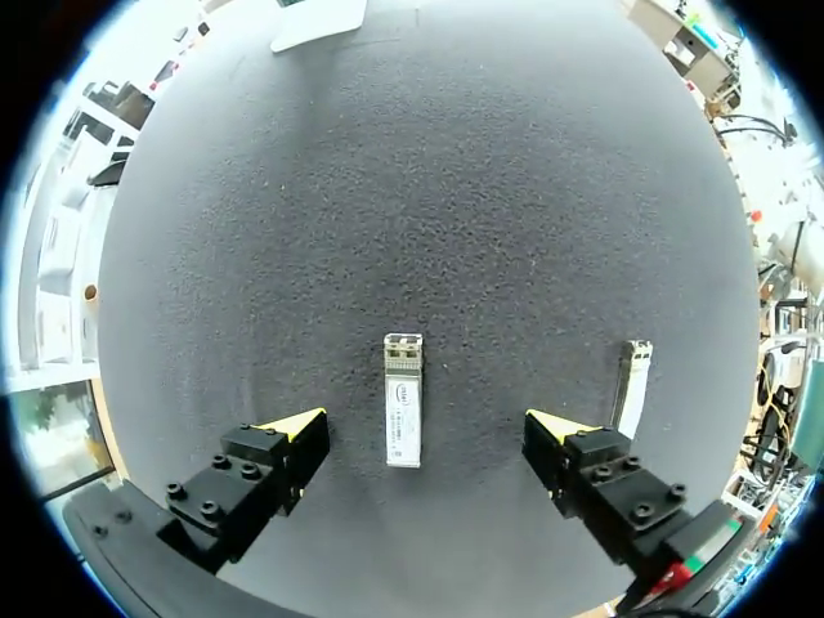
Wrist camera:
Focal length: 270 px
**Question:** Please tell me the depth of the optical module as seen from the camera. Spell it out.
**Answer:** Ten centimetres

